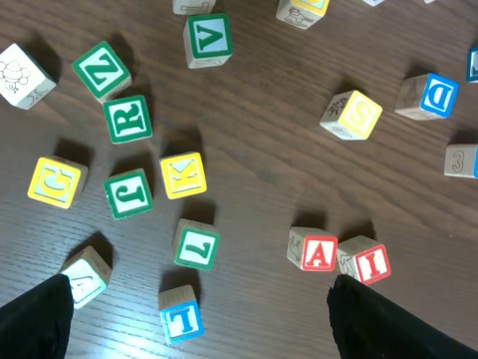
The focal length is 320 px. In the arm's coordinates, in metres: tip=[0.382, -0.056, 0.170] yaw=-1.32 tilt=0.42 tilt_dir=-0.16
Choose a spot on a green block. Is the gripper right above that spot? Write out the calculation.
Green block: pixel (126, 110)
Where the gripper would land: (159, 204)
Error right in the picture ≈ -0.025 m
Error up in the picture ≈ 0.071 m
Picture right, in the arm's axes = (cos(yaw), sin(yaw)) = (cos(-1.32), sin(-1.32)) = (0.248, -0.969)
Picture up, in the arm's axes = (-sin(yaw), cos(yaw)) = (0.969, 0.248)
Move = error right * picture right + error up * picture up = -0.025 * (0.248, -0.969) + 0.071 * (0.969, 0.248) = (0.063, 0.042) m
Target = tip + move = (0.382, -0.056) + (0.063, 0.042) = (0.445, -0.014) m
Distance to move = sqrt(0.063^2 + 0.042^2) = 0.076 m
Lined up (within 0.02 m)? 0.076 >= 0.02, so no
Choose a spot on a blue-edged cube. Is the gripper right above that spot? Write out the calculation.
Blue-edged cube: pixel (427, 96)
Where the gripper would land: (159, 204)
Error right in the picture ≈ 0.214 m
Error up in the picture ≈ 0.092 m
Picture right, in the arm's axes = (cos(yaw), sin(yaw)) = (cos(-1.32), sin(-1.32)) = (0.248, -0.969)
Picture up, in the arm's axes = (-sin(yaw), cos(yaw)) = (0.969, 0.248)
Move = error right * picture right + error up * picture up = 0.214 * (0.248, -0.969) + 0.092 * (0.969, 0.248) = (0.142, -0.185) m
Target = tip + move = (0.382, -0.056) + (0.142, -0.185) = (0.524, -0.241) m
Distance to move = sqrt(0.142^2 + (-0.185)^2) = 0.233 m
Lined up (within 0.02 m)? 0.233 >= 0.02, so no
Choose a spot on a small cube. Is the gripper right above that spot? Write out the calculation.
Small cube: pixel (181, 320)
Where the gripper would land: (159, 204)
Error right in the picture ≈ 0.015 m
Error up in the picture ≈ -0.086 m
Picture right, in the arm's axes = (cos(yaw), sin(yaw)) = (cos(-1.32), sin(-1.32)) = (0.248, -0.969)
Picture up, in the arm's axes = (-sin(yaw), cos(yaw)) = (0.969, 0.248)
Move = error right * picture right + error up * picture up = 0.015 * (0.248, -0.969) + (-0.086) * (0.969, 0.248) = (-0.080, -0.036) m
Target = tip + move = (0.382, -0.056) + (-0.080, -0.036) = (0.302, -0.092) m
Distance to move = sqrt((-0.080)^2 + (-0.036)^2) = 0.088 m
Lined up (within 0.02 m)? 0.088 >= 0.02, so no
